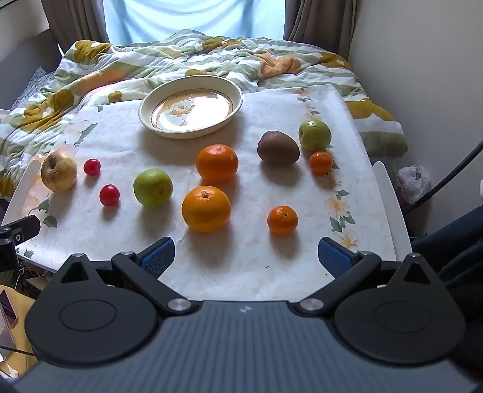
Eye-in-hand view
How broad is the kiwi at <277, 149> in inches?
2.5
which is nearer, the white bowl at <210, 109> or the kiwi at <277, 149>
kiwi
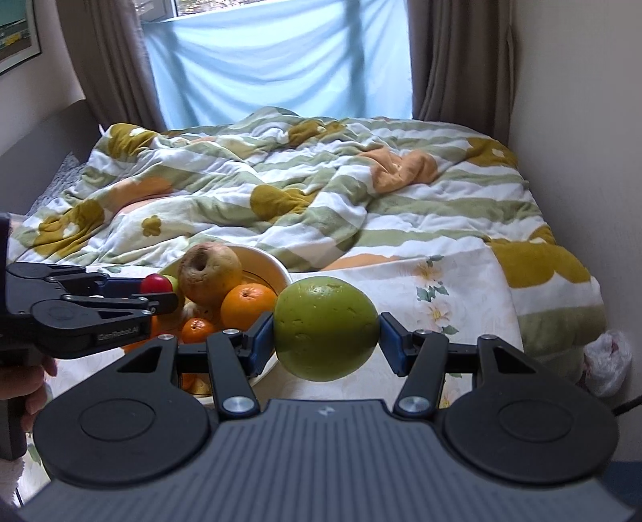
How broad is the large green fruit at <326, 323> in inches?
1.8
